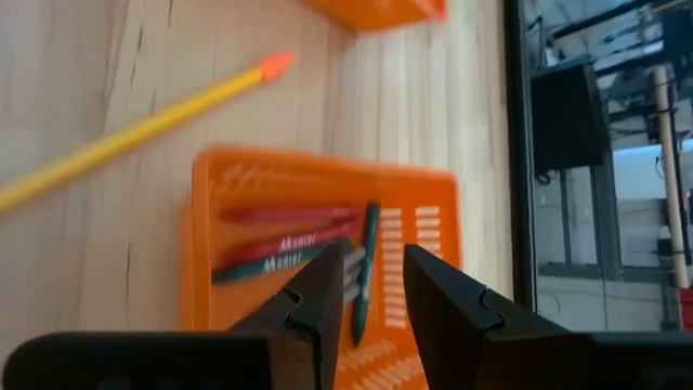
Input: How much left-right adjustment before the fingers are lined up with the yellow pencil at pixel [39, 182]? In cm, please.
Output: 11.5 centimeters to the left
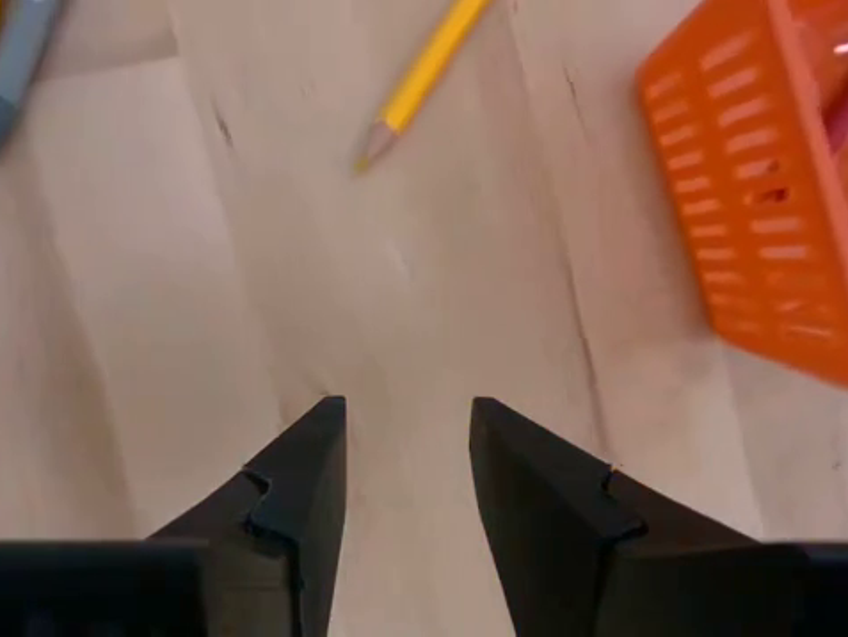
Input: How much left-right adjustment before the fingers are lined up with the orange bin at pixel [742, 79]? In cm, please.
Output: 7.5 centimeters to the right
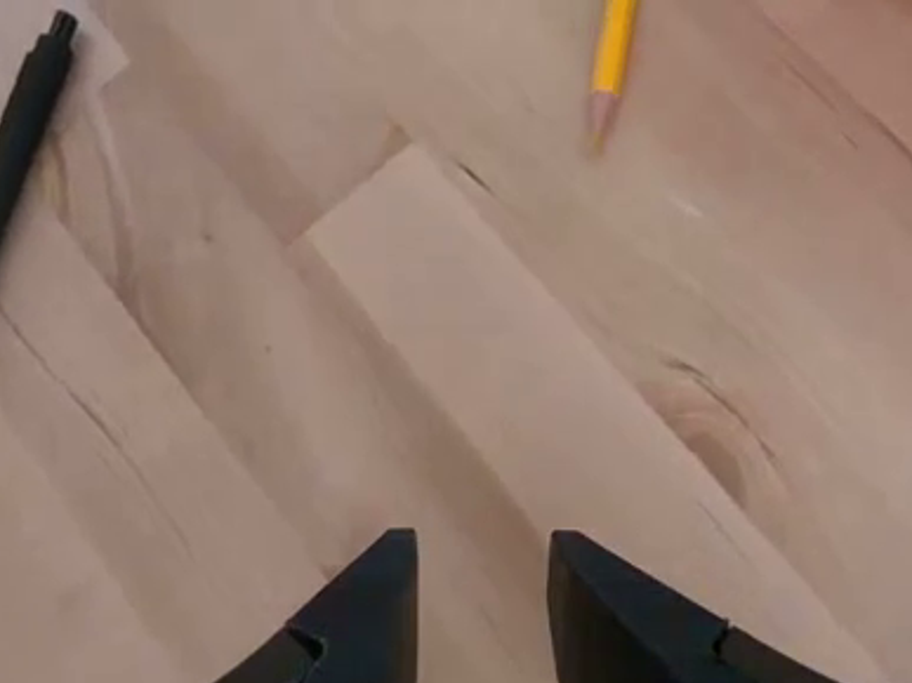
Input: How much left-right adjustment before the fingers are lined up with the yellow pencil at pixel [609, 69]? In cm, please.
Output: 3.9 centimeters to the right
